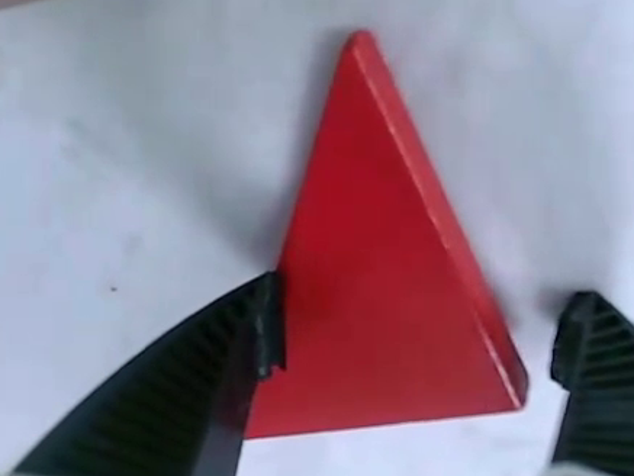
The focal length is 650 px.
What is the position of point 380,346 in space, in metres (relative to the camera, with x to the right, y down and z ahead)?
(0.013, 0.022, 0.132)

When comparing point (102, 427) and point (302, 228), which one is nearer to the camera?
point (102, 427)

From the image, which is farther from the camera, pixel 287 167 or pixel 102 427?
pixel 287 167

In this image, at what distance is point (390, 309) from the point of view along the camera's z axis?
0.126 meters

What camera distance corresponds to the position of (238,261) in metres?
0.136

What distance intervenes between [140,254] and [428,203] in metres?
0.061

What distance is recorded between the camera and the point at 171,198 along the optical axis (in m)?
0.128

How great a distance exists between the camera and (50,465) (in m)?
0.086

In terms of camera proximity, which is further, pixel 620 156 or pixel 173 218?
pixel 173 218

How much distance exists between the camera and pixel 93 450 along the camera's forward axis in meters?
0.088

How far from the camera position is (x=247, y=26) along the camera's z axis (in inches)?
4.09

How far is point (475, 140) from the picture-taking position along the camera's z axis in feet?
0.351

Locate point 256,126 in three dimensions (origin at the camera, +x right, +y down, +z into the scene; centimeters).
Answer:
(-1.1, -2.0, 11.5)

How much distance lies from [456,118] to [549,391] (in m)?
0.059

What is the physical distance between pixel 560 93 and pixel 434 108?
0.019 meters

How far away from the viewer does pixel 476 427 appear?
142 millimetres

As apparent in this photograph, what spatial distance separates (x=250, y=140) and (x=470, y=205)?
0.134ft
